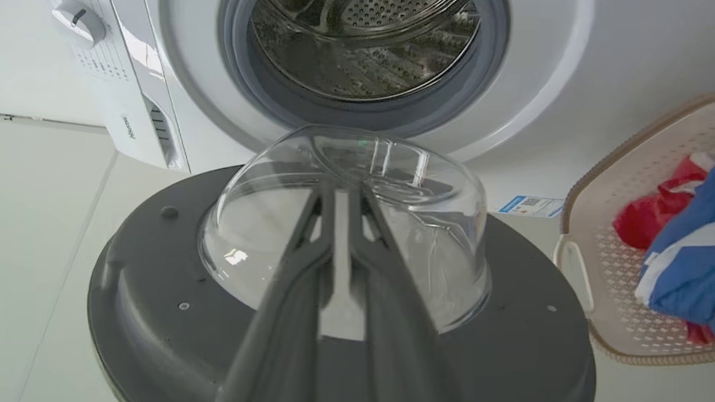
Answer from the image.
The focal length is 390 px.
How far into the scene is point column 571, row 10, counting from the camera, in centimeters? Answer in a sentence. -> The camera sees point column 571, row 10 at a depth of 39.9 cm.
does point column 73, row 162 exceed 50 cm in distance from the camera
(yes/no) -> yes
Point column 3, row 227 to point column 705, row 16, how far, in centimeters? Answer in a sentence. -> The 3D distance between point column 3, row 227 and point column 705, row 16 comes to 156.9 cm.
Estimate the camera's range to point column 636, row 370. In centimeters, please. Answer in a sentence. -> Point column 636, row 370 is at a depth of 61.6 cm.
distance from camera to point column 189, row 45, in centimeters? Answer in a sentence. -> The camera is separated from point column 189, row 45 by 43.4 cm.
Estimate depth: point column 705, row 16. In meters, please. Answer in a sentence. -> Point column 705, row 16 is at a depth of 0.389 m.
